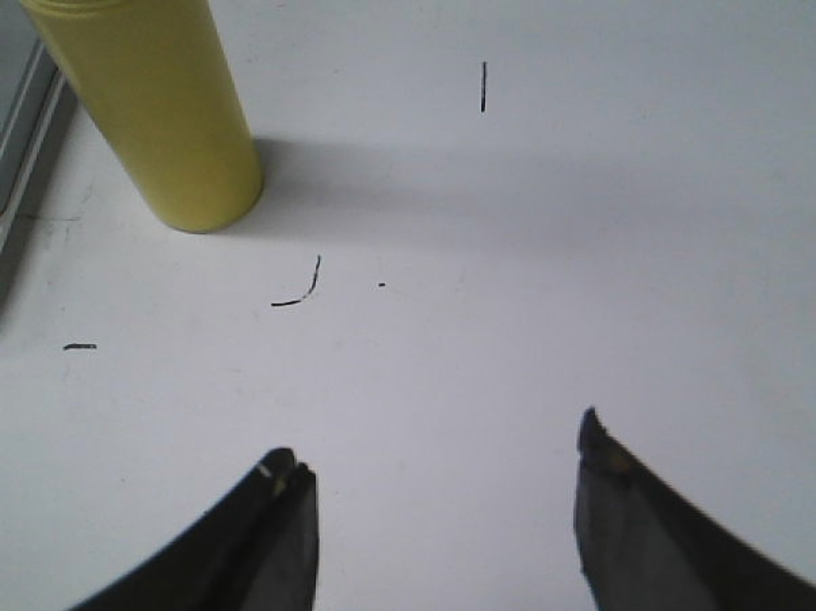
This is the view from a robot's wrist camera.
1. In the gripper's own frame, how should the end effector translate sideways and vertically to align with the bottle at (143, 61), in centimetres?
It's 11 centimetres to the left and 7 centimetres up.
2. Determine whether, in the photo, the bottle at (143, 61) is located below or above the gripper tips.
In the photo, the bottle at (143, 61) is above the gripper tips.
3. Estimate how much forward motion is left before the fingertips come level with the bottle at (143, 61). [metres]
About 0.17 metres.
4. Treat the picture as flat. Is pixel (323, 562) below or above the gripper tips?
In the picture, pixel (323, 562) is below the gripper tips.
